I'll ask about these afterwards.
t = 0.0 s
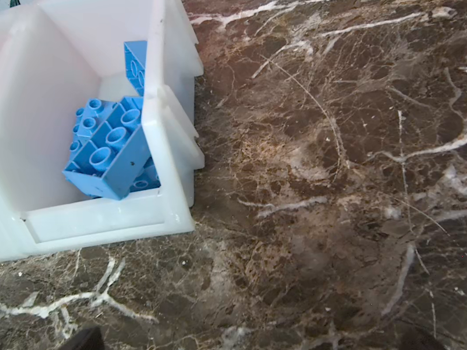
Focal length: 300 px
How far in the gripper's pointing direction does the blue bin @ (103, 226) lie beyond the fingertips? 9.1 centimetres.
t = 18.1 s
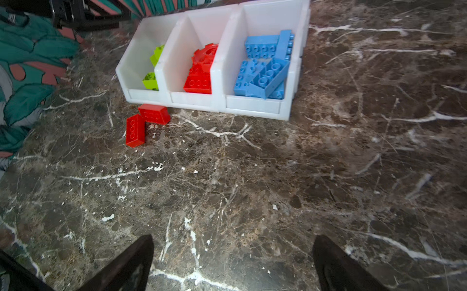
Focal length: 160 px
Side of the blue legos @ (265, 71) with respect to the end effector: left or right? Right.
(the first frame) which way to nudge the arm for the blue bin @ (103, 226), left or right Left.
